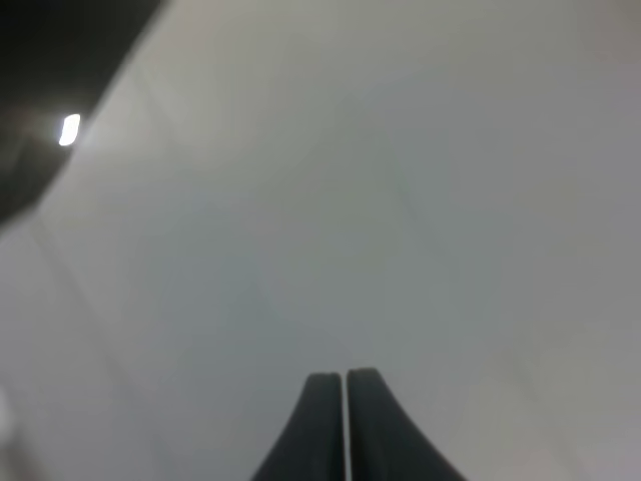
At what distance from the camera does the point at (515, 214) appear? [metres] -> Approx. 0.388 m
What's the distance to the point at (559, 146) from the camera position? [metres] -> Approx. 0.385 m
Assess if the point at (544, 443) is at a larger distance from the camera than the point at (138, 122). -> No
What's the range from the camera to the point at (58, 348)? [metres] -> Approx. 0.494 m
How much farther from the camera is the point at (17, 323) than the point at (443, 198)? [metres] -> Approx. 0.105 m
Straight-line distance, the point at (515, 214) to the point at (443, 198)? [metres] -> Approx. 0.047 m
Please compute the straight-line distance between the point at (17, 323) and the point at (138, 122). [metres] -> Approx. 0.196 m
